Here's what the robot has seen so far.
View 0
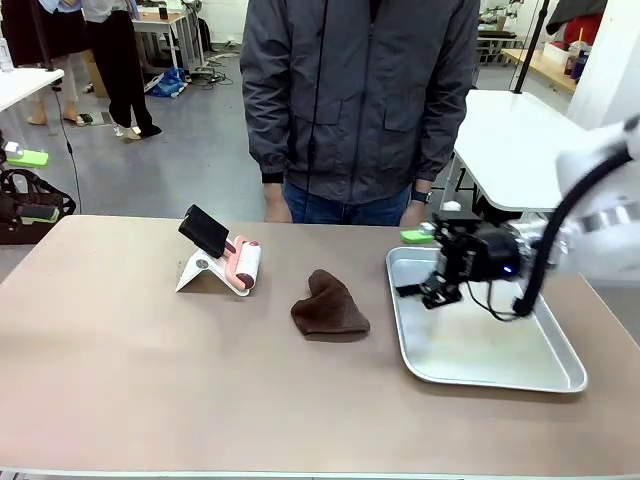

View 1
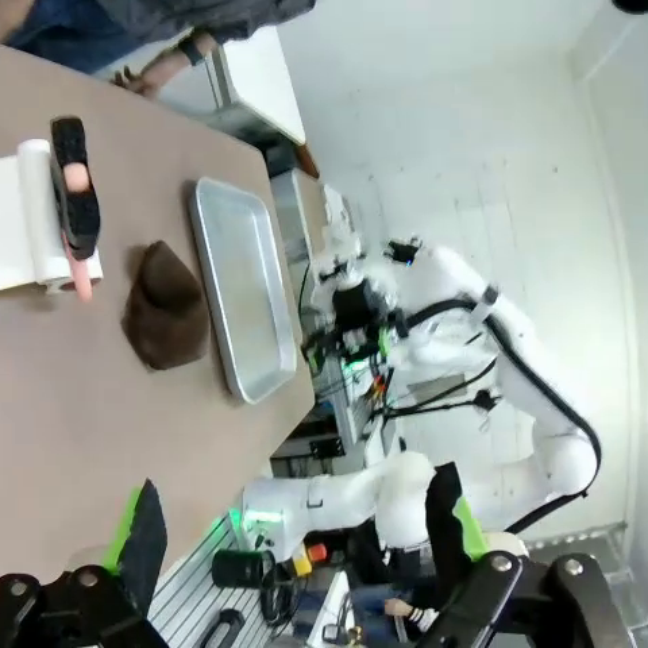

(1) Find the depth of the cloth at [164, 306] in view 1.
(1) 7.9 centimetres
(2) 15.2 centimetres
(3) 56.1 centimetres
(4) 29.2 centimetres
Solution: (3)
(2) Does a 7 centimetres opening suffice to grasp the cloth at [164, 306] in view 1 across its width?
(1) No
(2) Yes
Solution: (1)
